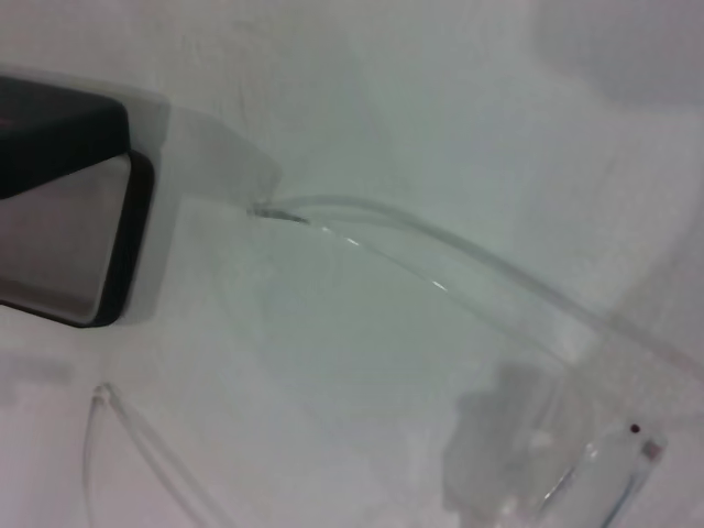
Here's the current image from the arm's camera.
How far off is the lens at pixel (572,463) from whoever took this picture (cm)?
21.0

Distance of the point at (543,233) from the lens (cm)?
21.6

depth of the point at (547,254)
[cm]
21.5

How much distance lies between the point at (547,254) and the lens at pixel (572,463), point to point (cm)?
6.6

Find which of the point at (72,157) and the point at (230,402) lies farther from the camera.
point at (230,402)

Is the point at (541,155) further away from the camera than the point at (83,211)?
no

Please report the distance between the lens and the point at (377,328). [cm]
22.9

